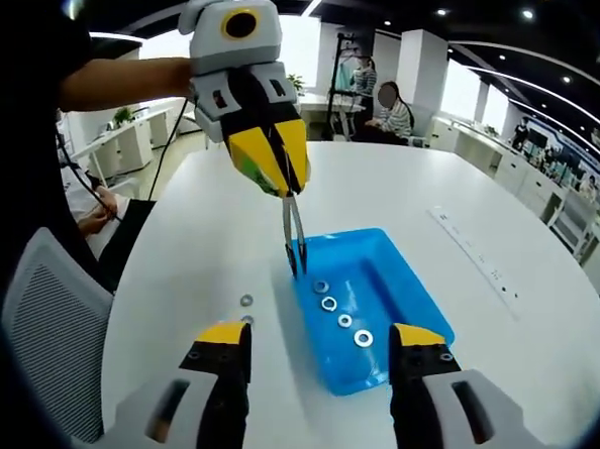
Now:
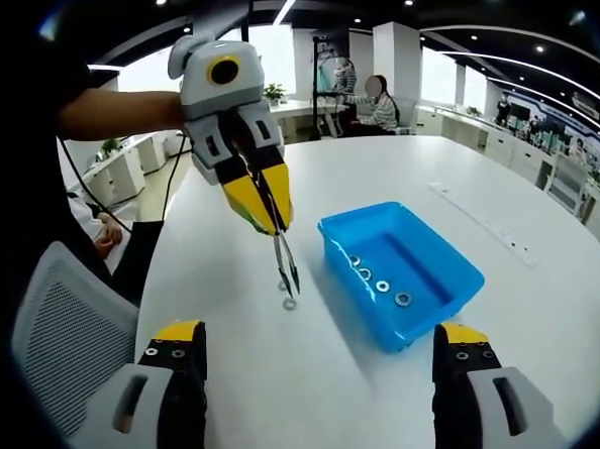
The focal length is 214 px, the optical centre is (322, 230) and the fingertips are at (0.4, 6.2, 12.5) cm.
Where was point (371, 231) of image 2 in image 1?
[348, 256]
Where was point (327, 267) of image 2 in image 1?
[290, 290]
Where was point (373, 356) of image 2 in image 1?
[317, 394]
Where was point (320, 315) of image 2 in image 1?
[273, 340]
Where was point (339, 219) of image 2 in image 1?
[318, 241]
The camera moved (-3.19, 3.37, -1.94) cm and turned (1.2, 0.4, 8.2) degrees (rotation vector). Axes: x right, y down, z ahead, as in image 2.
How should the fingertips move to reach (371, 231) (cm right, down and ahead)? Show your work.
In image 1: (348, 256)
Lens distortion: small
Without the rotation = (348, 256) rotated by (-1.2, -0.4, -8.2) degrees = (350, 257)
Disparity in y = 257 - 231 = 26 px
Pixels from centre = 257 - 230 = 27 px
Depth = (focal length · move down - pixels from centre · move ahead) / disparity = (214 · 3.37 - 27 · (-1.94)) / 26 = (721.18 - (-52.38)) / 26 = 773.56 / 26 = 29.8 cm
Right of the camera = (x - centre x) · depth / focal length = (371 - 322) · 29.8 / 214 = 6.8 cm
Down from the camera = (y - centre y) · depth / focal length = (231 - 230) · 29.8 / 214 = 0.1 cm
Offset = (right, down, depth) - fingertips = (6.8, 0.1, 29.8) - (0.4, 6.2, 12.5) = (6.4, -6.1, 17.3) cm
Between the fingers? no
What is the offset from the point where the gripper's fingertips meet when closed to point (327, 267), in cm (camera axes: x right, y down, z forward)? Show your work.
In image 1: (290, 290)
Lens distortion: small
Without the rotation = (290, 290) rotated by (-1.2, -0.4, -8.2) degrees = (298, 299)
Disparity in y = 299 - 267 = 32 px
Pixels from centre = 299 - 230 = 69 px
Depth = (focal length · move down - pixels from centre · move ahead) / disparity = (214 · 3.37 - 69 · (-1.94)) / 32 = (721.18 - (-133.86)) / 32 = 855.04 / 32 = 26.7 cm
Right of the camera = (x - centre x) · depth / focal length = (327 - 322) · 26.7 / 214 = 0.6 cm
Down from the camera = (y - centre y) · depth / focal length = (267 - 230) · 26.7 / 214 = 4.6 cm
Offset = (right, down, depth) - fingertips = (0.6, 4.6, 26.7) - (0.4, 6.2, 12.5) = (0.2, -1.6, 14.2) cm
Between the fingers? no
